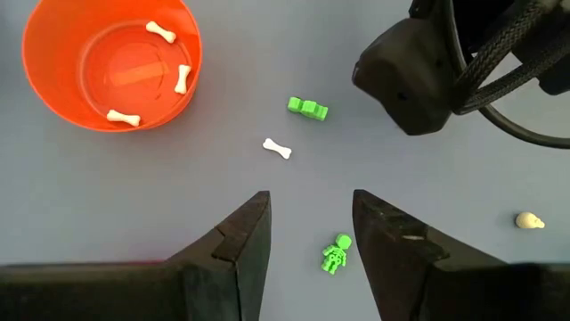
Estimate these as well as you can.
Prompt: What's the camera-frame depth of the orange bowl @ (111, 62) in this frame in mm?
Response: Approximately 242mm.

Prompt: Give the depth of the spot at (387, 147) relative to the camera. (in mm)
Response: It's 272mm away.

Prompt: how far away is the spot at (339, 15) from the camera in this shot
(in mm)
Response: Roughly 278mm.

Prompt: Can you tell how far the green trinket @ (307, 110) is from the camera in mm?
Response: I'd say 249mm.

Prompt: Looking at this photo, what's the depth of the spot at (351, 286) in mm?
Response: It's roughly 254mm from the lens.

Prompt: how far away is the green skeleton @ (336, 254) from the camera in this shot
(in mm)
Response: Looks like 245mm.

